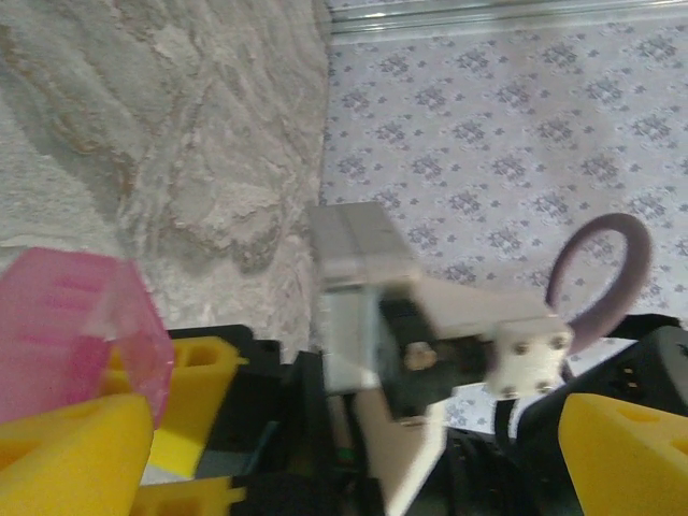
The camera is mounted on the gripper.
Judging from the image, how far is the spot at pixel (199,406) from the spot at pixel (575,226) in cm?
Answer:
64.0 centimetres
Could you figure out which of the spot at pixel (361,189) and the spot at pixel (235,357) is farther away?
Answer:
The spot at pixel (361,189)
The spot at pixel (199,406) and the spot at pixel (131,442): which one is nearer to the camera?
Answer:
The spot at pixel (131,442)
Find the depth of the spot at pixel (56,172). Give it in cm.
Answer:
24.8 centimetres
